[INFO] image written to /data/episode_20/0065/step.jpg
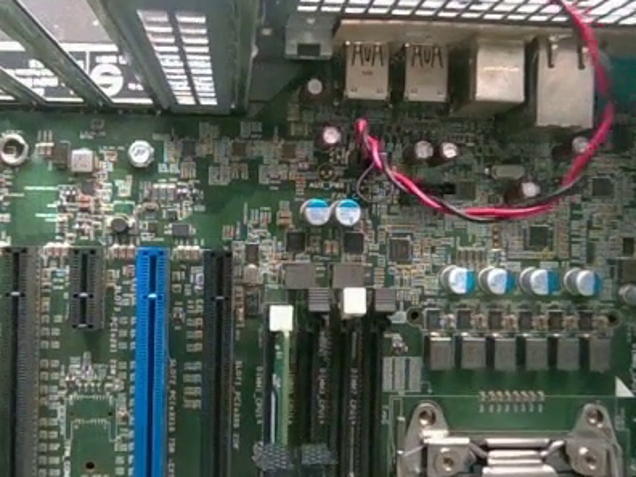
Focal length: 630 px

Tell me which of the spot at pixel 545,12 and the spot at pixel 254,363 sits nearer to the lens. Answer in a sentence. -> When the spot at pixel 545,12 and the spot at pixel 254,363 are compared by distance to the camera, the closer is the spot at pixel 545,12.
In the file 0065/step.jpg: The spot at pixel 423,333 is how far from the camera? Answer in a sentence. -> The spot at pixel 423,333 appears at a camera distance of 21.1 centimetres.
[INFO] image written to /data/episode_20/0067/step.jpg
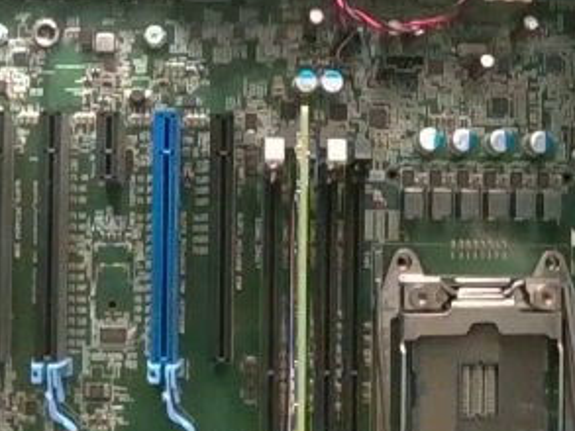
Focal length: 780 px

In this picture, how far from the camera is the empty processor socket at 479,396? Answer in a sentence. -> From the viewpoint of this photo, the empty processor socket at 479,396 is 28.7 centimetres away.
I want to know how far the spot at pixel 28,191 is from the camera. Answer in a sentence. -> In this image, the depth of the spot at pixel 28,191 is roughly 28.0 centimetres.
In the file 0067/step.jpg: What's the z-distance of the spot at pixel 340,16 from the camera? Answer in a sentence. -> From the lens, the spot at pixel 340,16 is about 28.3 centimetres away.
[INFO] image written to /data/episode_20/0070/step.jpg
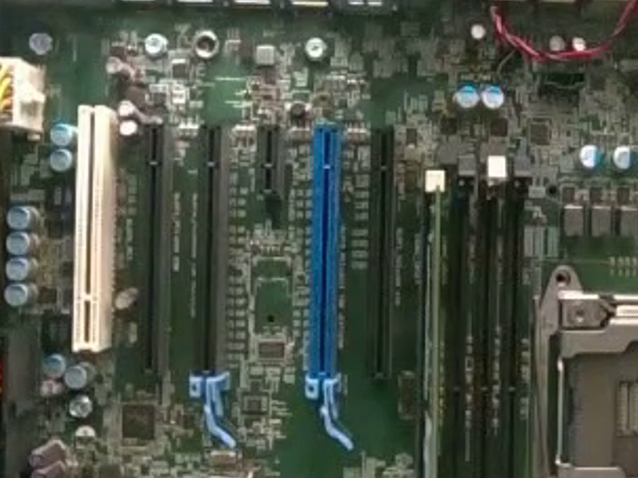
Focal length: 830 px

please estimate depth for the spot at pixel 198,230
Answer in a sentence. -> Along the camera's viewing axis, the spot at pixel 198,230 is 31.2 centimetres out.
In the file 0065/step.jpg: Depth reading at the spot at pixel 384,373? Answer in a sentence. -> Along the camera's viewing axis, the spot at pixel 384,373 is 21.0 centimetres out.
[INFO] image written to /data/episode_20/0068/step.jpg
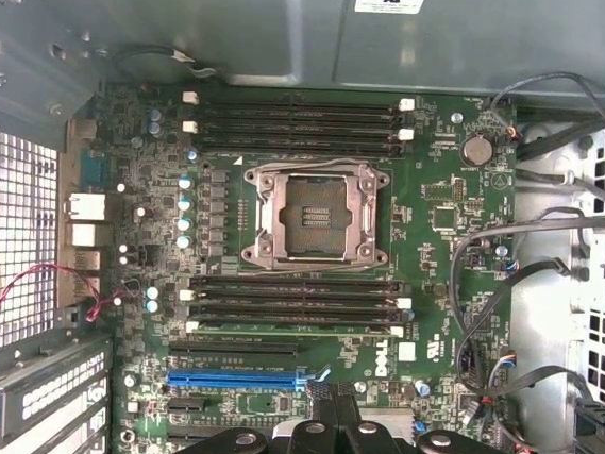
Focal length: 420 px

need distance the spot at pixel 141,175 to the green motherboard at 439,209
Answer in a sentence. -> distance from the spot at pixel 141,175 to the green motherboard at 439,209 is roughly 21.7 centimetres
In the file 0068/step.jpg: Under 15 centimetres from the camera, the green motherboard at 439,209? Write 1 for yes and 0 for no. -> 0
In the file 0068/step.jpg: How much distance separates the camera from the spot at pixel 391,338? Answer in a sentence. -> The spot at pixel 391,338 is at a depth of 30.0 centimetres.
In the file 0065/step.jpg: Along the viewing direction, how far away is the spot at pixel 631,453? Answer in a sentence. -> The estimated depth of the spot at pixel 631,453 from the camera is 22.2 centimetres.
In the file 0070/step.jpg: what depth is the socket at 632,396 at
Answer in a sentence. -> The depth of the socket at 632,396 is 29.9 centimetres.
